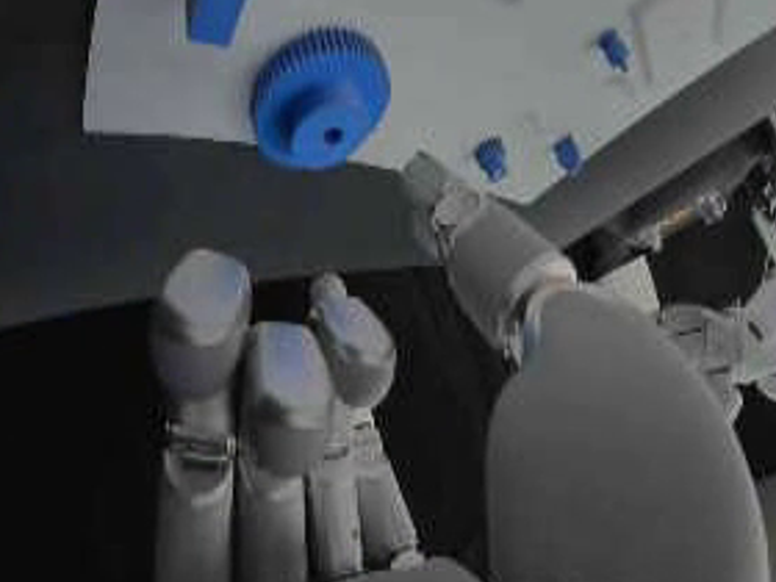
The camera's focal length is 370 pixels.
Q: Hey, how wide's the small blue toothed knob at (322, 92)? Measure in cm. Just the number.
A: 5.6
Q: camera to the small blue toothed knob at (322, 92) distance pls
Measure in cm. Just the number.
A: 12.3
